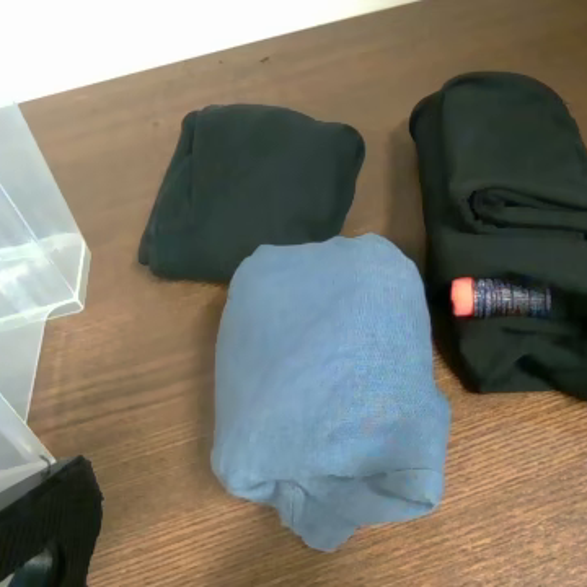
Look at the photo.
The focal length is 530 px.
Input: In gripper-forward terms, how far away is the light blue cloth at (330, 442) from the tips?
Output: About 72 millimetres
Input: am I lined up on the light blue cloth at (330, 442) to within 20 millimetres
Return a boolean.
Output: False
Input: Determine if the black cloth at (525, 214) is positioned left of the end effector. Return a boolean.
Output: False
Input: Does the TCP fall short of the black cloth at (525, 214) after 400 millimetres along its heading? Return a boolean.
Output: False
